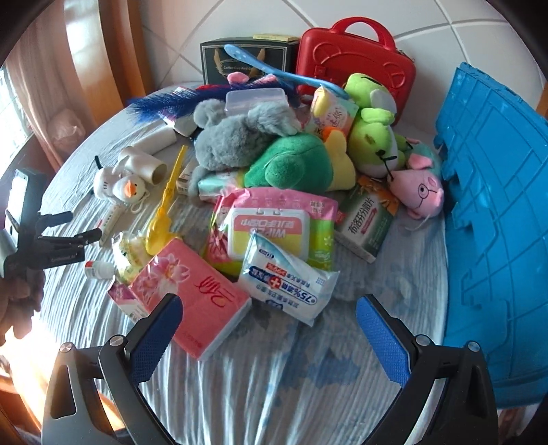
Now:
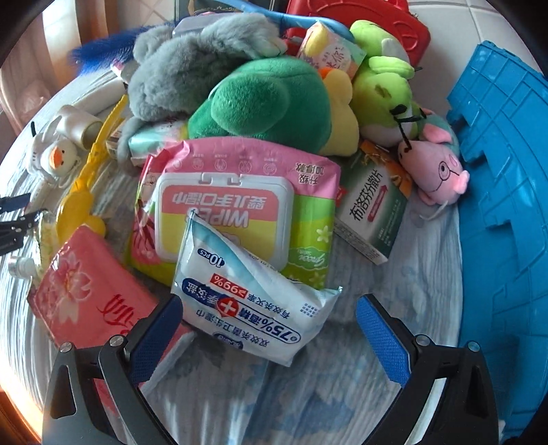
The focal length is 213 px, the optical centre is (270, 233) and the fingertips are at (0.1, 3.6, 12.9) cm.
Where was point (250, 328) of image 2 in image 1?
[288, 295]
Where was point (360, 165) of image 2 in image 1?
[356, 195]
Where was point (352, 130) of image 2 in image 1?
[350, 171]
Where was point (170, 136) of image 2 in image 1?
[230, 182]
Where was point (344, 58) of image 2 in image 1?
[342, 115]
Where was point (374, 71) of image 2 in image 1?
[365, 121]
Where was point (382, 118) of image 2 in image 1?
[371, 158]
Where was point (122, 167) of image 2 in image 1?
[190, 200]
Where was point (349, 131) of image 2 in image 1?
[347, 171]
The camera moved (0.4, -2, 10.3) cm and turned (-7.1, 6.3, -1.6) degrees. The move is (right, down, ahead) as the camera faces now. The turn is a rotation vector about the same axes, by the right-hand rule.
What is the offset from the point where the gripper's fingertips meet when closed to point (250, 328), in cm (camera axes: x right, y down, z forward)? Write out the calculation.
Same point in image 1: (288, 295)
Lens distortion: small
Corrected for the turn = (288, 295) rotated by (7.1, -6.3, 1.6) degrees = (263, 267)
Shift in y = 267 - 328 = -61 px
Pixels from centre = 267 - 233 = 34 px
Depth = (focal length * move down - pixels from centre * move ahead) / shift = (213 * (-2) - 34 * 10.3) / (-61) = (-426 - 350.2) / (-61) = -776.2 / (-61) = 12.7 cm
Right of the camera: about -1.3 cm
Down from the camera: about 6.1 cm
Offset = (right, down, depth) - fingertips = (-1.3, 6.1, 12.7) - (0.1, 3.6, 12.9) = (-1.4, 2.5, -0.2) cm
Between the fingers? no
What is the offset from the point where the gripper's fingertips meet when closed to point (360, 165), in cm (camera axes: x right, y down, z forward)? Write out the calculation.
Same point in image 1: (356, 195)
Lens distortion: noticeable, but triangulation still works here
Corrected for the turn = (356, 195) rotated by (7.1, -6.3, 1.6) degrees = (333, 171)
Shift in x = 333 - 360 = -27 px
Pixels from centre = 333 - 270 = 63 px
Depth = (focal length * move right - pixels from centre * move ahead) / shift = (213 * 0.4 - 63 * 10.3) / (-27) = (85.2 - 648.9) / (-27) = -563.7 / (-27) = 20.9 cm
Right of the camera: about 9.8 cm
Down from the camera: about -7.5 cm
Offset = (right, down, depth) - fingertips = (9.8, -7.5, 20.9) - (0.1, 3.6, 12.9) = (9.7, -11.1, 8.0) cm
Between the fingers? no
